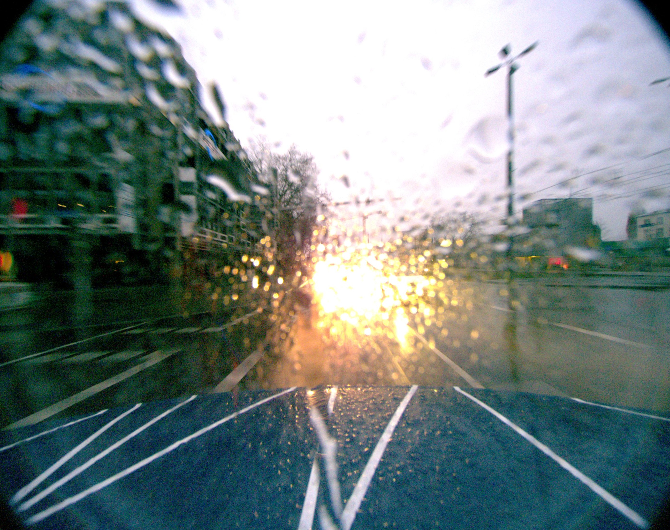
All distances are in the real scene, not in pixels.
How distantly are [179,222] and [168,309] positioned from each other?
33.4 feet

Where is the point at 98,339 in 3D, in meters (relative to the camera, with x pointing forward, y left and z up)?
(6.14, 6.20, -1.87)

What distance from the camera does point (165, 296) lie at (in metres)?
13.7

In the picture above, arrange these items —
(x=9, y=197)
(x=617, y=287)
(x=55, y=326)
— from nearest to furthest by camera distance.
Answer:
1. (x=55, y=326)
2. (x=617, y=287)
3. (x=9, y=197)

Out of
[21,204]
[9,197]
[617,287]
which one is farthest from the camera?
[21,204]

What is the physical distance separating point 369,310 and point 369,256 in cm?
5261

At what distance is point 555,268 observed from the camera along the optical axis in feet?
137

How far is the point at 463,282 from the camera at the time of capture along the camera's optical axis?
18.0m

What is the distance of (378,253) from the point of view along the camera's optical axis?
50714mm

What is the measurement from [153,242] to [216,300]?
8737 mm

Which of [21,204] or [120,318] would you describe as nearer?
[120,318]

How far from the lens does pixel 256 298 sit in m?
13.2

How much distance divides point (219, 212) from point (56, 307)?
18.6 m

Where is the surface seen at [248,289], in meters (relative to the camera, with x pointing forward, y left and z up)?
(17.53, 6.59, -1.65)

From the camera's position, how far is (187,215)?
57.7ft

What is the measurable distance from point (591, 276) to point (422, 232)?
15.8m

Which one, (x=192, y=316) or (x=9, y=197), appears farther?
(x=9, y=197)

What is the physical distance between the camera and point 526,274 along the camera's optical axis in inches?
935

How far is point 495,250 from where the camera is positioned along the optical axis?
58.8m

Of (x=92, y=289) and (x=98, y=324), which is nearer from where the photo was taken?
(x=98, y=324)

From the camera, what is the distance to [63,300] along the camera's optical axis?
12.7m

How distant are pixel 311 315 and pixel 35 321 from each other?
32.0ft

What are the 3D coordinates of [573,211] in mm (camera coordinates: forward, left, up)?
(44920, -45327, 10745)
